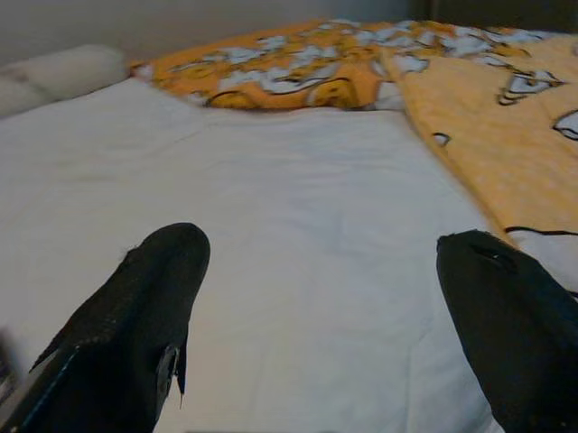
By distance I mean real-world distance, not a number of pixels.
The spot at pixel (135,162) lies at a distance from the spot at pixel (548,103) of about 690 mm.
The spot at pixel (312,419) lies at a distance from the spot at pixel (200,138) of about 550 mm.
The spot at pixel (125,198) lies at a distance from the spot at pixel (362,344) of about 401 mm.
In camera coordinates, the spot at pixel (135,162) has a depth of 632 mm.
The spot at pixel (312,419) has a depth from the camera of 279 mm.
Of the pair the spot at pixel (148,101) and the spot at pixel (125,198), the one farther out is the spot at pixel (148,101).
